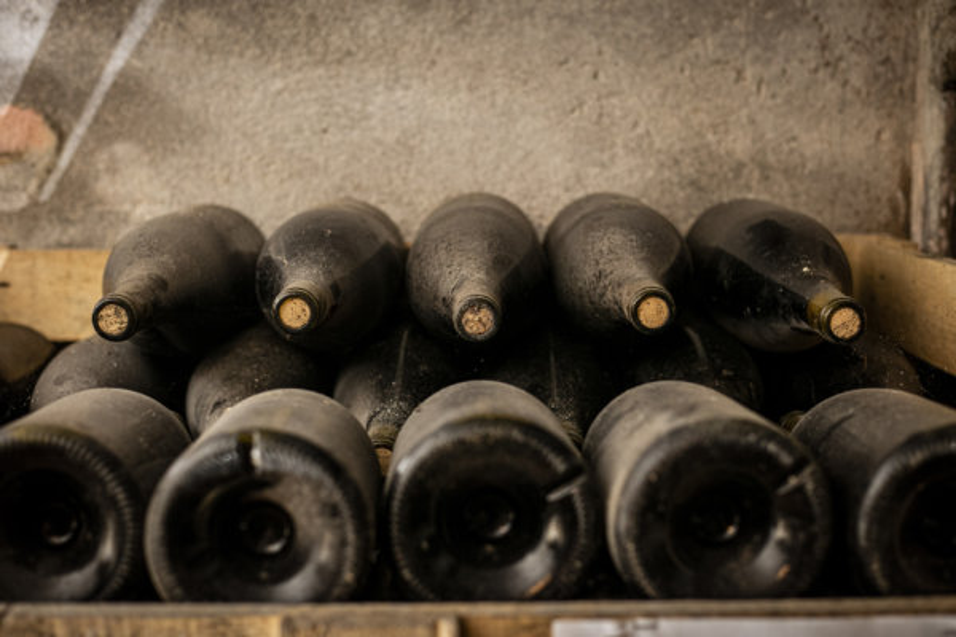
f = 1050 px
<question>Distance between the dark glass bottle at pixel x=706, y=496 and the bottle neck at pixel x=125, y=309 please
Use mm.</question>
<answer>Around 285 millimeters</answer>
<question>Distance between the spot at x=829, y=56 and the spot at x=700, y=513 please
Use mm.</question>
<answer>Around 441 millimeters</answer>
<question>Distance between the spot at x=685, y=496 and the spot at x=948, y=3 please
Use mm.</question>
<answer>Around 462 millimeters</answer>
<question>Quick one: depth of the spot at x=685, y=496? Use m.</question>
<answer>Around 0.424 meters</answer>
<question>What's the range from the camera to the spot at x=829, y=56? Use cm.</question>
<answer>Around 74.8 centimeters</answer>
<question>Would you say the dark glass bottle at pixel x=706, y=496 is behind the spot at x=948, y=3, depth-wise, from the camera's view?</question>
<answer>No</answer>
